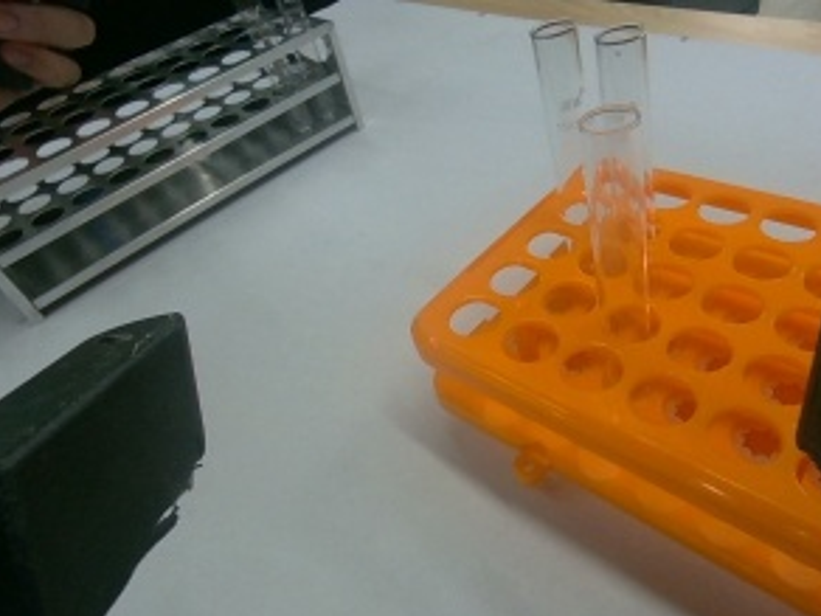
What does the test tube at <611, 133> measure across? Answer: 0.6 inches.
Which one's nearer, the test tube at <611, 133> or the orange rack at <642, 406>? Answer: The test tube.
